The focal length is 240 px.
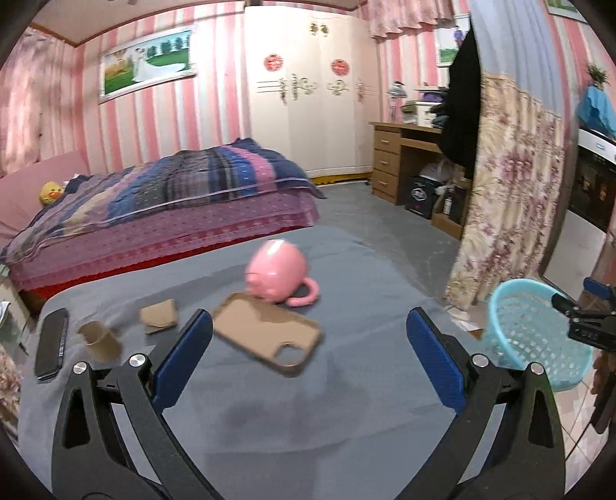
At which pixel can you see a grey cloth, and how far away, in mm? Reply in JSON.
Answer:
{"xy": [346, 404], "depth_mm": 195}

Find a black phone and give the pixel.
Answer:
(52, 342)

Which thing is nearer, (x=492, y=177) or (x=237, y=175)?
(x=492, y=177)

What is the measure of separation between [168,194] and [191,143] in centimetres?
197.6

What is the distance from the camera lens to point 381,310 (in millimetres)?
302

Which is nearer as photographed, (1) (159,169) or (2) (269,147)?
(1) (159,169)

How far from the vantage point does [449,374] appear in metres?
0.062

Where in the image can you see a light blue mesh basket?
(535, 339)

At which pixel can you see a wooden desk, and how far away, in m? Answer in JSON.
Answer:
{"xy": [400, 154], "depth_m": 1.805}

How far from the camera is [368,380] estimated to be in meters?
0.217

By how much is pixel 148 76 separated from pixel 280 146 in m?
1.941

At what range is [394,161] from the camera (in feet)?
6.208

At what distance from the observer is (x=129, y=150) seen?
2124 millimetres

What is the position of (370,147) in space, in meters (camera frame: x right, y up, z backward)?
(0.761, 1.182, -2.661)

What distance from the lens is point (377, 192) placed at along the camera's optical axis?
88.33 inches

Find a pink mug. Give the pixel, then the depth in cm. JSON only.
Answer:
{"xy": [277, 274], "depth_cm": 30.6}

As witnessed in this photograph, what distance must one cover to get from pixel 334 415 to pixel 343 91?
2809mm

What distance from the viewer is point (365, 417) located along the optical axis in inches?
7.09

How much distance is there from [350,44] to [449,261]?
2538 mm

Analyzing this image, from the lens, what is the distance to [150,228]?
0.903 meters

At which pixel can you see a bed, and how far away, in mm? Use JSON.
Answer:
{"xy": [173, 200], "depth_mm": 913}

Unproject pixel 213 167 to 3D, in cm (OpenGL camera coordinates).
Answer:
(-46.8, 38.9, -108.0)

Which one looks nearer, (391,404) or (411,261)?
(391,404)
